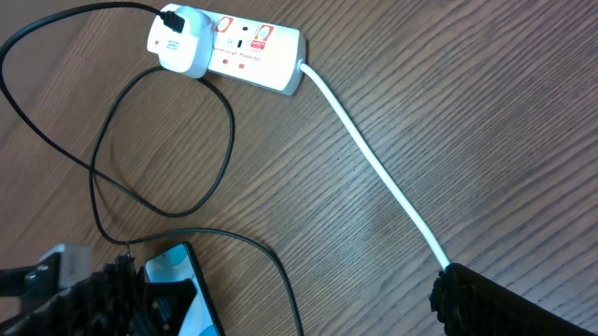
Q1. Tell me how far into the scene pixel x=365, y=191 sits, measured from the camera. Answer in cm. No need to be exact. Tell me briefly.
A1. Approximately 29 cm.

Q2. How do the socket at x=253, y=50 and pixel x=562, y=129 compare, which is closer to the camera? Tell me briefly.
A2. That's pixel x=562, y=129.

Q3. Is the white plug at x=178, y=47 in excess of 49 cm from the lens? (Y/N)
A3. N

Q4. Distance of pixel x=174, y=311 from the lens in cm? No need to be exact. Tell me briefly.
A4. 29 cm.

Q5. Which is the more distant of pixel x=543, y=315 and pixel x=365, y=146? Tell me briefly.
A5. Pixel x=365, y=146 is further away.

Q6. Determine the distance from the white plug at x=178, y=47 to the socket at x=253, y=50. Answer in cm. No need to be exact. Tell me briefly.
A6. The distance is about 8 cm.

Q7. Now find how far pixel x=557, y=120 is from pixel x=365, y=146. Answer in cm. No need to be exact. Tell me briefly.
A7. I get 15 cm.

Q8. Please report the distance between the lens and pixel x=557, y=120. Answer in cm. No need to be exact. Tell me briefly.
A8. Looks like 24 cm.

